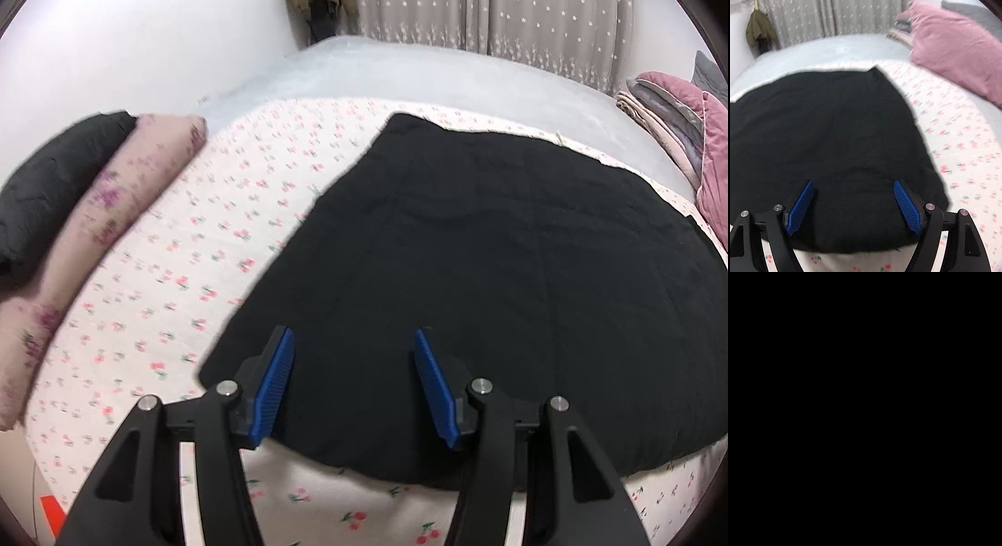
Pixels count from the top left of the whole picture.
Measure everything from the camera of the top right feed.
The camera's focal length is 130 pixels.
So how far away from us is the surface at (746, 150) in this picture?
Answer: 14.9 cm
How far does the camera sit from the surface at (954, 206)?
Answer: 13.7 cm
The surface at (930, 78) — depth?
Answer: 35.9 cm
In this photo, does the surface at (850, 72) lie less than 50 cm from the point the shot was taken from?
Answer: yep
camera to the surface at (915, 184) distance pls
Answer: 13.1 cm
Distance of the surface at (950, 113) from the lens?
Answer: 26.1 cm
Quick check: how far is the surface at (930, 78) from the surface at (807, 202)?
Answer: 44.8 cm
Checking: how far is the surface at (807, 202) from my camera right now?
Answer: 8.9 cm
